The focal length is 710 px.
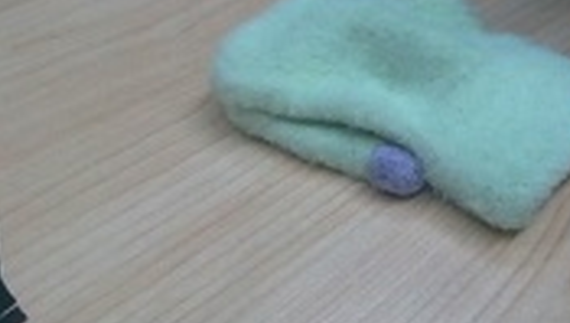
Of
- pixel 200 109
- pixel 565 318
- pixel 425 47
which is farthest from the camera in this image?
pixel 200 109

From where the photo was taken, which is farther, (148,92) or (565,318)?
(148,92)

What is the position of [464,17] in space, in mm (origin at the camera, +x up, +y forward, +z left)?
(44, 220, -55)

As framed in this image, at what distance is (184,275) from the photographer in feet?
0.57

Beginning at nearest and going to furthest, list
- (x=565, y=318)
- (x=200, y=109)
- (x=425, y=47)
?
1. (x=565, y=318)
2. (x=425, y=47)
3. (x=200, y=109)

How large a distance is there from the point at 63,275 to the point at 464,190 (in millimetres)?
102

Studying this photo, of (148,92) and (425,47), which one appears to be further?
(148,92)

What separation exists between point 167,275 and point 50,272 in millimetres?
32

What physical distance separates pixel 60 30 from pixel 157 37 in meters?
0.05

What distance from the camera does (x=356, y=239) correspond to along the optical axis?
178 millimetres

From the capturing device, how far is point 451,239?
175 mm

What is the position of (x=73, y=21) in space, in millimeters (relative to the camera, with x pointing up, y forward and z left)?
(59, 295, 90)

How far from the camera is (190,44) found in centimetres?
26.7

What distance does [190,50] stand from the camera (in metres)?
0.26

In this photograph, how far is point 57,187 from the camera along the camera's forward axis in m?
0.21

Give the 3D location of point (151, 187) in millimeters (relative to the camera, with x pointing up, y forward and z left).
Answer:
(-7, 202, 39)

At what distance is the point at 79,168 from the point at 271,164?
0.195 feet

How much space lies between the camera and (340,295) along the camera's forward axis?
0.540ft

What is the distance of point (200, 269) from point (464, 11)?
116mm

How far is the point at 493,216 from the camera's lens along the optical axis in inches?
6.70

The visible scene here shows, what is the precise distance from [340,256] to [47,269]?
7.5cm

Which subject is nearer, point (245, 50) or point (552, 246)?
point (552, 246)

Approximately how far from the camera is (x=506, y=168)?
169 mm
